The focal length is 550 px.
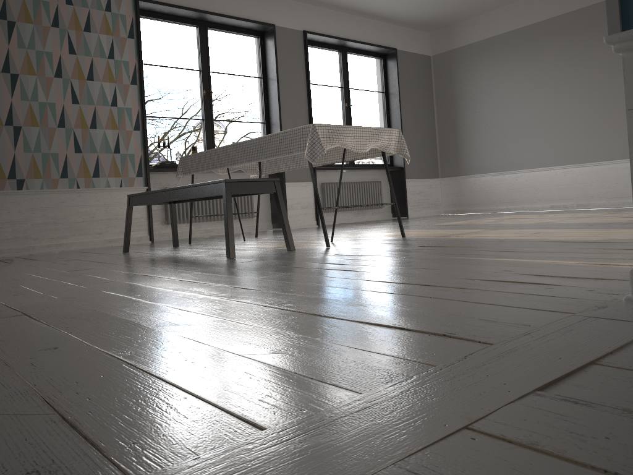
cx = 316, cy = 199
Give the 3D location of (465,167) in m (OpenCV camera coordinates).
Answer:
(2.34, -0.52, 8.63)

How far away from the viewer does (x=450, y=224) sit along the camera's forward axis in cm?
535

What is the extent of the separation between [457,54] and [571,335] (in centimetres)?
828

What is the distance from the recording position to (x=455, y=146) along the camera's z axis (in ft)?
28.7

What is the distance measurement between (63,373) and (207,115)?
230 inches

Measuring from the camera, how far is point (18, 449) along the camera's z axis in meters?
0.64

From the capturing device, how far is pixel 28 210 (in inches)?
200

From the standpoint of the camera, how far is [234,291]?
1.81m

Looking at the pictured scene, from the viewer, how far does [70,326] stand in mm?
1371

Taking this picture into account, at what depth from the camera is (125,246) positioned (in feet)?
14.2

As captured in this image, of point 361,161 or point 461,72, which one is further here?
point 361,161

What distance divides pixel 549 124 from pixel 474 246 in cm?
543

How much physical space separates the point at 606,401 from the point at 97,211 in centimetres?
545

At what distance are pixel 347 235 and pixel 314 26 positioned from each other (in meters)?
3.85

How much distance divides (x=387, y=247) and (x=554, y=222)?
2.15 m

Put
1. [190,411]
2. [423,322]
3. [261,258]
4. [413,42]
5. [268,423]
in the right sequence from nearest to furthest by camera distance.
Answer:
[268,423] < [190,411] < [423,322] < [261,258] < [413,42]

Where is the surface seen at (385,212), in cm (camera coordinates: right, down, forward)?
(108, 19, 856)

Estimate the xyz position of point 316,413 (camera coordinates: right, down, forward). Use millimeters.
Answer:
(0, 266, 683)

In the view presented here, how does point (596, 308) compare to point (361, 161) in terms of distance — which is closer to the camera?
point (596, 308)

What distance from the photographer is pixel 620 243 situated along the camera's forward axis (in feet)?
8.20

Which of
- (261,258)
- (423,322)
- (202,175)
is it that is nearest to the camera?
(423,322)

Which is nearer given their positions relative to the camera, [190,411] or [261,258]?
[190,411]

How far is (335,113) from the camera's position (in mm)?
49357
